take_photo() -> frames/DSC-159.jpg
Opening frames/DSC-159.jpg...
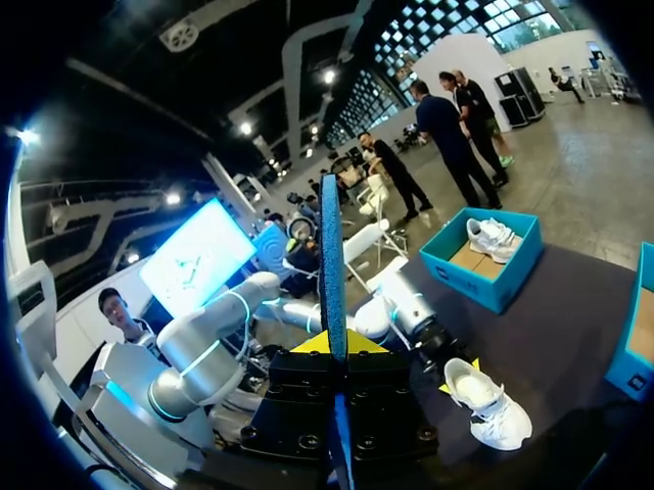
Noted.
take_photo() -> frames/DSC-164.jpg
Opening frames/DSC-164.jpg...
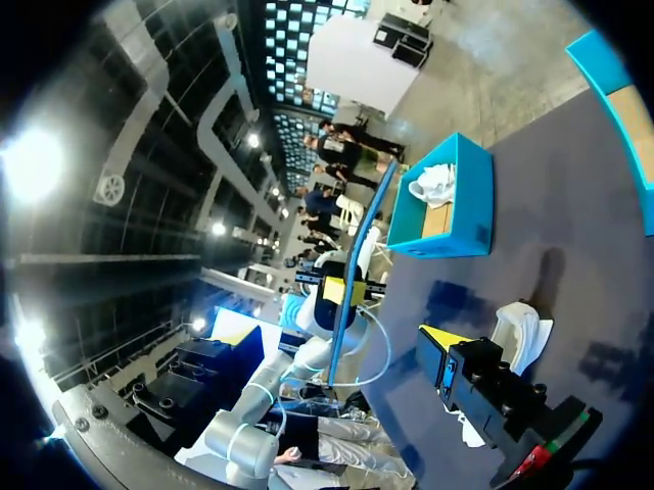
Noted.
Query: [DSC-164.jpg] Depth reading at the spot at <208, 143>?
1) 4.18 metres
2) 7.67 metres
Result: 1)
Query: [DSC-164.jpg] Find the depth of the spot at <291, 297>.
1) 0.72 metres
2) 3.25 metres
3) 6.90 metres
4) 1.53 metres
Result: 2)
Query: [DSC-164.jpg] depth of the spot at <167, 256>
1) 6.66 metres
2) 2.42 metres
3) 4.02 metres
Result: 3)
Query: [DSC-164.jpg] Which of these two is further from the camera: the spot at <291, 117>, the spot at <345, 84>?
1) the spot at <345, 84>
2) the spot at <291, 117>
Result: 2)
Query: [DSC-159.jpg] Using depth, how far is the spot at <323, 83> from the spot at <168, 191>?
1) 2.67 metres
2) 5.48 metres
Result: 2)
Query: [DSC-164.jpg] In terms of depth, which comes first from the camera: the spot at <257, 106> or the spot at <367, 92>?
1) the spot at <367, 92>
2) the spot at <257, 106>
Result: 1)
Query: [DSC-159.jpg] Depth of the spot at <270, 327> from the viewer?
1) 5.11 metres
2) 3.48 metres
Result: 2)
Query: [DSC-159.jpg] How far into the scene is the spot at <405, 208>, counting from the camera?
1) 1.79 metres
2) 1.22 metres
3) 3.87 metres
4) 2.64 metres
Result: 3)
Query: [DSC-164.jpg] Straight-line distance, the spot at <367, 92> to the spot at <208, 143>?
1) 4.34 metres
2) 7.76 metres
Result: 1)
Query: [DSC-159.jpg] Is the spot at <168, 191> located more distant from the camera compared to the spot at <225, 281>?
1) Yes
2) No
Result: 1)
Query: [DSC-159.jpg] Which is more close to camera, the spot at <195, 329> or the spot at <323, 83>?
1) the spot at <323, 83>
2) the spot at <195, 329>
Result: 2)
